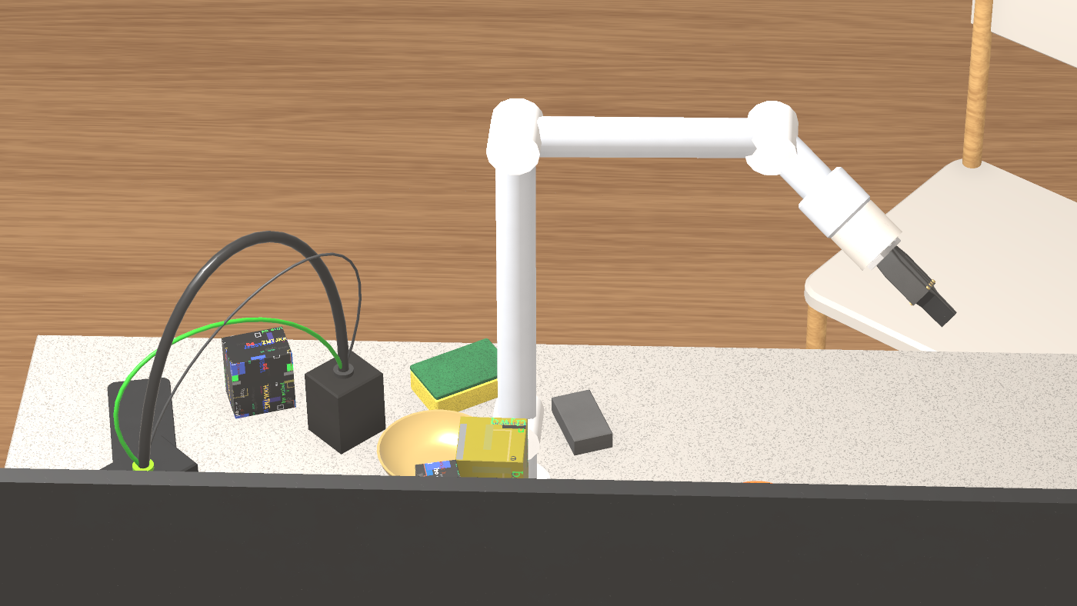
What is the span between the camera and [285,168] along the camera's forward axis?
5.883 metres

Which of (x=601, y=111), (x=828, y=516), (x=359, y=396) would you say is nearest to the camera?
(x=828, y=516)

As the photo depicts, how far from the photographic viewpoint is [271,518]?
3.259 meters

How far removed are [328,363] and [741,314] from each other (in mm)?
1728

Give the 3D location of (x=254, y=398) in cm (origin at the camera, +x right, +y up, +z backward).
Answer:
(-32.5, -10.9, -397.0)

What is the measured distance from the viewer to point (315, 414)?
3932 millimetres

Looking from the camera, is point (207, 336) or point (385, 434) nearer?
point (385, 434)

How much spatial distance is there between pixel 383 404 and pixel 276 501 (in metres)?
0.699

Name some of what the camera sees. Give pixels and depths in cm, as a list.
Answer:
- sponge (457, 377): 398.0 cm

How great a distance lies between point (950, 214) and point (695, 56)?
4.007 ft

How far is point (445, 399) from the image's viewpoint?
3.963 meters

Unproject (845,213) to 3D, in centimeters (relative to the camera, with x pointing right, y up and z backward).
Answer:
(32.1, 9.4, -363.3)

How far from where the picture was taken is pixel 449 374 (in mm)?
3984

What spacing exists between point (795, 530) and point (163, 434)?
97.3 cm

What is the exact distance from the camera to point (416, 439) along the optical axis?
393.3 cm

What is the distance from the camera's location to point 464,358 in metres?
4.007

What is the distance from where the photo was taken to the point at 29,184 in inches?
230.50

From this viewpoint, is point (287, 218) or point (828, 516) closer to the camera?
point (828, 516)
